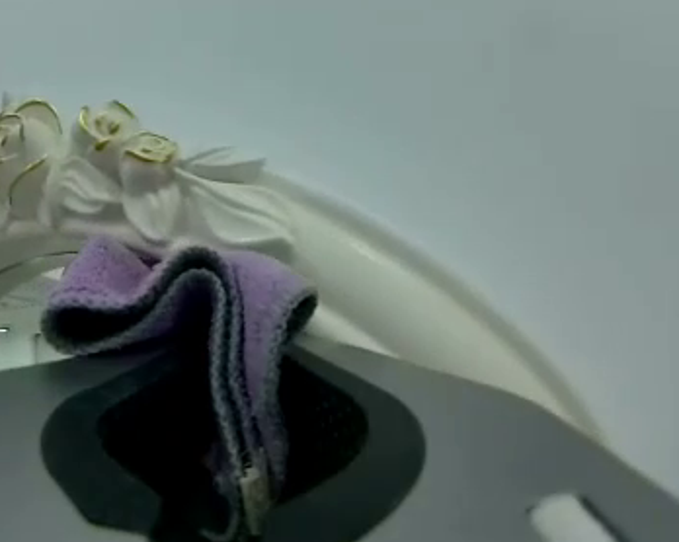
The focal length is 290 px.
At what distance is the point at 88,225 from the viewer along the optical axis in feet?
0.307

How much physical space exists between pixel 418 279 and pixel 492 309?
0.031m

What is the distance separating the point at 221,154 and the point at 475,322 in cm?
11.1

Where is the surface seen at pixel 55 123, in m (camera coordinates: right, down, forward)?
(-0.127, -0.062, 0.081)

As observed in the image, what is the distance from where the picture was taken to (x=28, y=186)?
81mm

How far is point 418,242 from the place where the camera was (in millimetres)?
114

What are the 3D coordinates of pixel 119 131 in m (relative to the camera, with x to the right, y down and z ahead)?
(-0.086, -0.053, 0.086)

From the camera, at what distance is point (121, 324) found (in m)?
0.075

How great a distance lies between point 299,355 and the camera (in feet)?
0.297

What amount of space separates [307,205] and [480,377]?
8.5 cm

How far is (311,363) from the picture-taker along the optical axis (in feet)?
0.287

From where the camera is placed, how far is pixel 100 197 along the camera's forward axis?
90mm

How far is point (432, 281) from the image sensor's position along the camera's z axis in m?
0.109

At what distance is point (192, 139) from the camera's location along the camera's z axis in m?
0.099

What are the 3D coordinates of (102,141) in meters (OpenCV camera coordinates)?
(-0.090, -0.047, 0.082)

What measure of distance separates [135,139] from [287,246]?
0.075m

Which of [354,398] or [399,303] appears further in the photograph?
[399,303]

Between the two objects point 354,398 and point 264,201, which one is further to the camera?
point 264,201

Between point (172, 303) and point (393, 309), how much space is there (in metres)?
0.071

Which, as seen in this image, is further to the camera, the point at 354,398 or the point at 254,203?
the point at 254,203

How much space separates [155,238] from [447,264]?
110mm
